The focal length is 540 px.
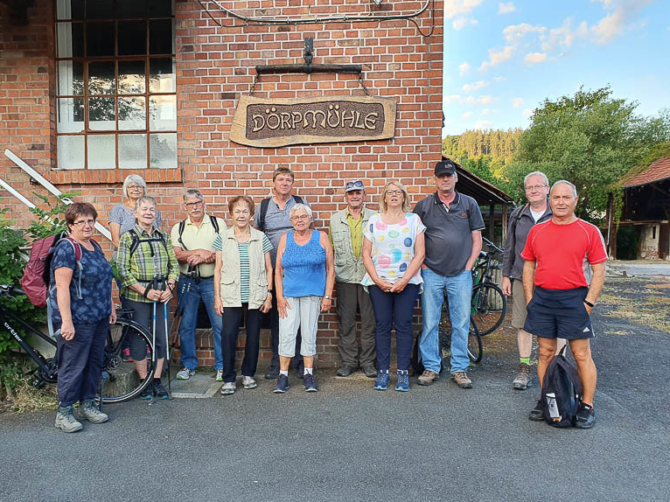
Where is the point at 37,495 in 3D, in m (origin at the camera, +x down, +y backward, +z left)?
(1.39, -2.98, 1.69)

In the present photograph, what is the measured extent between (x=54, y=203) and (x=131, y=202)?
1.40 m

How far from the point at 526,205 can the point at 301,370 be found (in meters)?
2.70

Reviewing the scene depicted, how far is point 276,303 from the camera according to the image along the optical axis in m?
5.21

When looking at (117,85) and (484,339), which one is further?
(484,339)

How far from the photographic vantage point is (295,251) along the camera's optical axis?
4901mm

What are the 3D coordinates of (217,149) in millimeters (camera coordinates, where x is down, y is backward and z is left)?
(-1092, -5852, 1276)

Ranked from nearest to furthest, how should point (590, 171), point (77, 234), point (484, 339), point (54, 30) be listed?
point (77, 234) < point (54, 30) < point (484, 339) < point (590, 171)

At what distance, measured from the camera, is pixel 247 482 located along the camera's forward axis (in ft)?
10.4

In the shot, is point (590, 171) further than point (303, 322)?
Yes

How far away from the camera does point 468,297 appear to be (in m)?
5.23

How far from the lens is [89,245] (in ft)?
13.2

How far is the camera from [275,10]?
19.0 feet

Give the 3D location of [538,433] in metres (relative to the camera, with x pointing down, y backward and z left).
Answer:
(1.32, -3.96, -1.47)

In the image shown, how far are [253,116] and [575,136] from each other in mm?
34350

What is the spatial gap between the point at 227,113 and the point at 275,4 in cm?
123

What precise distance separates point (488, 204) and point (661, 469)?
50.0 feet

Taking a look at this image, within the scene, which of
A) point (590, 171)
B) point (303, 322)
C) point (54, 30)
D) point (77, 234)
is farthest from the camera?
point (590, 171)

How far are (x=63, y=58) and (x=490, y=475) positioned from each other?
20.0ft

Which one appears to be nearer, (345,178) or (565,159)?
(345,178)

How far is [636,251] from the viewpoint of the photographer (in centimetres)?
3509

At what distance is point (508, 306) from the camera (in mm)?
10406

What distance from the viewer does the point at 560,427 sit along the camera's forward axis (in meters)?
4.07
